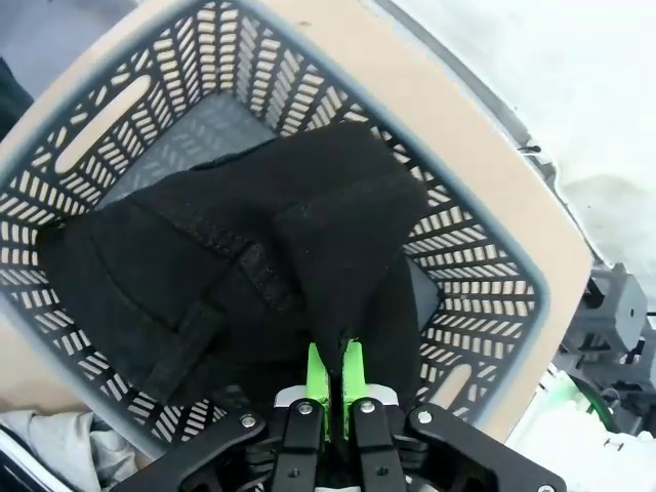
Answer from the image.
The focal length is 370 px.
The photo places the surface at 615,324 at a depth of 42 in.
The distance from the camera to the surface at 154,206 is 6 in.
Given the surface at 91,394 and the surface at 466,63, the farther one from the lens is the surface at 466,63.
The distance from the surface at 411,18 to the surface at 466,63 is 12 in.
